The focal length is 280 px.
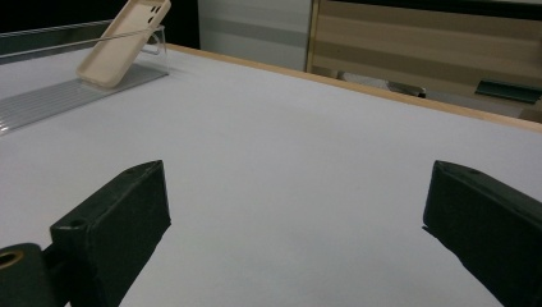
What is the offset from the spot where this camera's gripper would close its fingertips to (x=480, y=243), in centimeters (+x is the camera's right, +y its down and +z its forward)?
(4.8, 1.8, -3.7)

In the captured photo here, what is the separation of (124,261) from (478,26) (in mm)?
1466

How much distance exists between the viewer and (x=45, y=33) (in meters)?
0.36

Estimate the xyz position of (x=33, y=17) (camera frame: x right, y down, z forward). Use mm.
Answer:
(-966, -555, 1129)

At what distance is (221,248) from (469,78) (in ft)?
4.72

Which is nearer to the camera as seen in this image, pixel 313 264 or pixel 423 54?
pixel 313 264

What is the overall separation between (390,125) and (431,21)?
1.14 metres

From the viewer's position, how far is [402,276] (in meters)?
0.17

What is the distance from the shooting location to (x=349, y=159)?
278 mm

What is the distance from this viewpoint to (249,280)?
17.0 cm

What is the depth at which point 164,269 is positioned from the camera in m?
0.17

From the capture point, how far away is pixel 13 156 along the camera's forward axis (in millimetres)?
260

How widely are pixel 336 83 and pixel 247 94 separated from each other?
0.648 ft

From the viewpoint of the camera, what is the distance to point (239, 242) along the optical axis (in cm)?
19.3

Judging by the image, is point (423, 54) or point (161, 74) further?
point (423, 54)

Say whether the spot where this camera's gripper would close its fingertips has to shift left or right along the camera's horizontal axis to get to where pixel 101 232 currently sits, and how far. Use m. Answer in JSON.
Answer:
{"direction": "left", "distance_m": 0.045}

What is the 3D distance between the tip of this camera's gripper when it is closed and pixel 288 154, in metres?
0.17

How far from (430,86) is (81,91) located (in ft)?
4.62

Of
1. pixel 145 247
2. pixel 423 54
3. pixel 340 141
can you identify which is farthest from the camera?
pixel 423 54

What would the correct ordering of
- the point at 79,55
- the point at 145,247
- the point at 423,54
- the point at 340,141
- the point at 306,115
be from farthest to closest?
the point at 423,54
the point at 79,55
the point at 306,115
the point at 340,141
the point at 145,247

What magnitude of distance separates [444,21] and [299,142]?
1.23m

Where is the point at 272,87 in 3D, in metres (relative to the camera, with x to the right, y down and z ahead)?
(0.004, -0.100, 0.426)

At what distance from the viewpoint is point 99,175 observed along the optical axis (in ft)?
0.80

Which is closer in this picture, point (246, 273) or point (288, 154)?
point (246, 273)

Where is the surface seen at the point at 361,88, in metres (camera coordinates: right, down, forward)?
(0.163, -0.115, 0.498)

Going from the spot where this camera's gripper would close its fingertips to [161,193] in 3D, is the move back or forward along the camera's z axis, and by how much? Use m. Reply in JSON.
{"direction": "back", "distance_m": 0.027}

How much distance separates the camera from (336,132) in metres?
0.32
